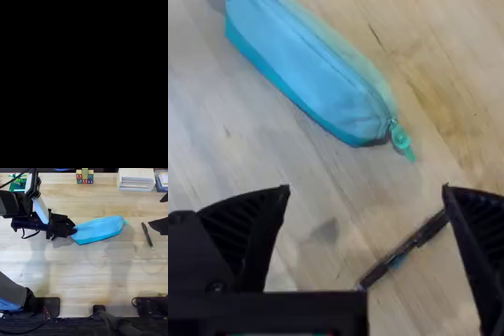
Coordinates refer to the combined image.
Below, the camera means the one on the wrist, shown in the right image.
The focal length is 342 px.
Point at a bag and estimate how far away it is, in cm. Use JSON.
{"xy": [308, 69], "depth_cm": 33.2}
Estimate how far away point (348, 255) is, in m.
0.38
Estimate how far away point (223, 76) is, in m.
0.41
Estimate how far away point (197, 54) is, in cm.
40.8
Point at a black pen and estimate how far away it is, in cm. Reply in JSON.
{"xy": [406, 247], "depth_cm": 37.8}
